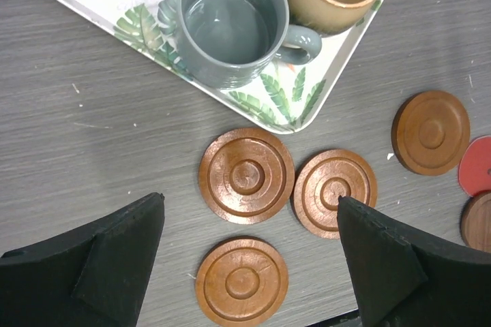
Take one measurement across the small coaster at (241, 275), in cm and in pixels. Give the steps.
True size ≈ 10.9 cm
Edge pixels: (196, 282), (288, 282)
Size in pixels = 288 - 196 = 92 px
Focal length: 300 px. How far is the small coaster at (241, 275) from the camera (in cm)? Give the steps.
Depth = focal length · true size / size in pixels = 300 · 10.9 / 92 = 35.5 cm
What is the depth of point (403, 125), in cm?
36.3
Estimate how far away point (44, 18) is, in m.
0.287
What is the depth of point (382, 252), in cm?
9.7
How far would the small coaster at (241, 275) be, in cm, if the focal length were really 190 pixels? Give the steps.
Depth = focal length · true size / size in pixels = 190 · 10.9 / 92 = 22.5 cm
